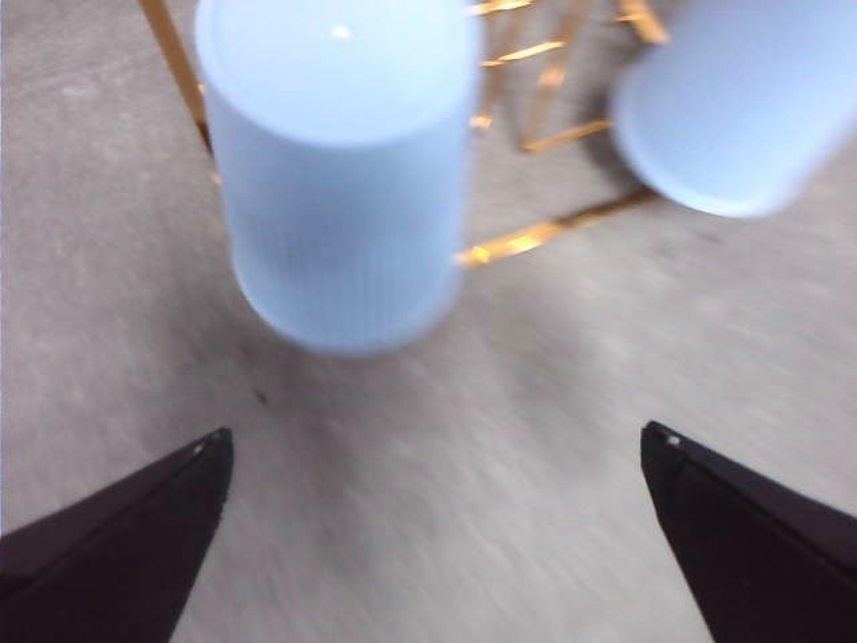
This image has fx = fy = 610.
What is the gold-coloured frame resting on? A grey surface.
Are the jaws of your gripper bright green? No, they're black.
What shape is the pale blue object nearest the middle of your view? Roughly cylindrical.
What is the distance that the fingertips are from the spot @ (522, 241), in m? 0.169
